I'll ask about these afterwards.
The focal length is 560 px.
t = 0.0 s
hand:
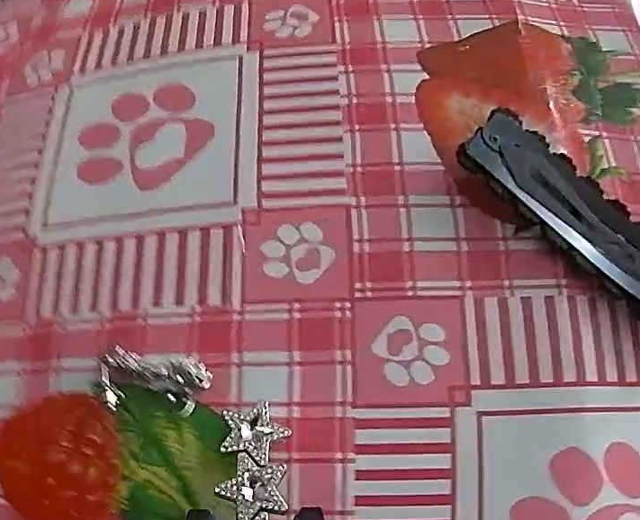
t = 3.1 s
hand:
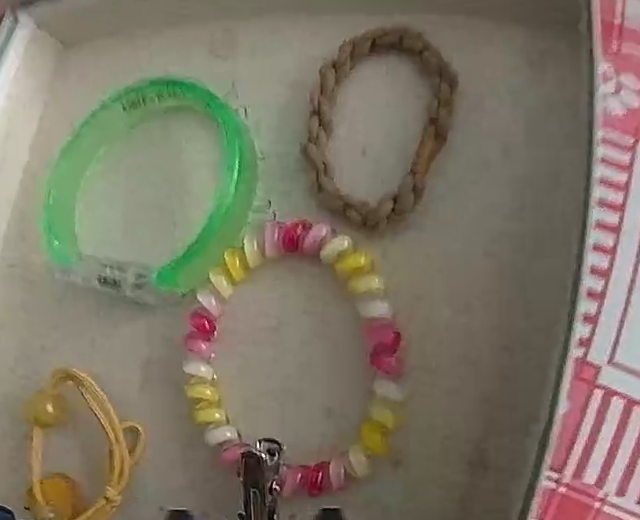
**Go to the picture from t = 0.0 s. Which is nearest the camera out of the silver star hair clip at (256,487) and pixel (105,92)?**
The silver star hair clip at (256,487).

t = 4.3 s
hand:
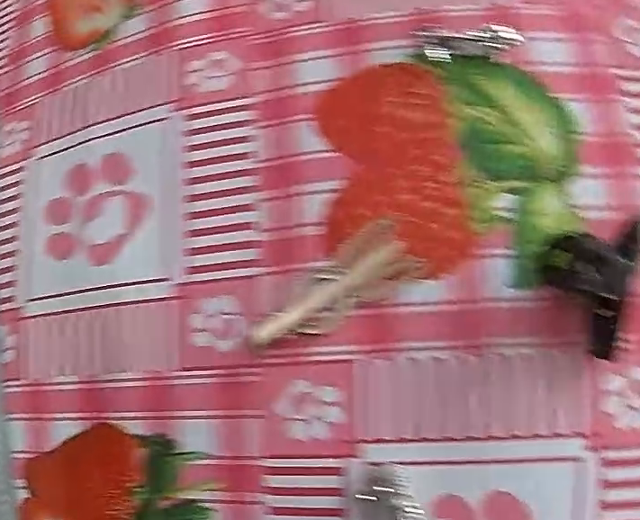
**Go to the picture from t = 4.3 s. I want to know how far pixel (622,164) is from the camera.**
About 15.7 centimeters.

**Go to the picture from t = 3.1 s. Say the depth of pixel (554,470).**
About 12.5 centimeters.

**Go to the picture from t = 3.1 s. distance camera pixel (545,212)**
About 13.6 centimeters.

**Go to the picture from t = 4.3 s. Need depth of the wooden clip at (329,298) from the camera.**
About 16.4 centimeters.

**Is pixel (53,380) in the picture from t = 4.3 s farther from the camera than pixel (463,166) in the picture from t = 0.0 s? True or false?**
True.

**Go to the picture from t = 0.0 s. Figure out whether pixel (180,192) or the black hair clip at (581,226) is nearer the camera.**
The black hair clip at (581,226).

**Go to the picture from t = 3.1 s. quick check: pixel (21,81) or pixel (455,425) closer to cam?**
Pixel (455,425).

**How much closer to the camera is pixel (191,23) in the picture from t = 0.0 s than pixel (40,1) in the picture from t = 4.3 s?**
4.2 centimeters.

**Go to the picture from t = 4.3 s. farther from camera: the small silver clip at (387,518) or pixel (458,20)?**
Pixel (458,20).

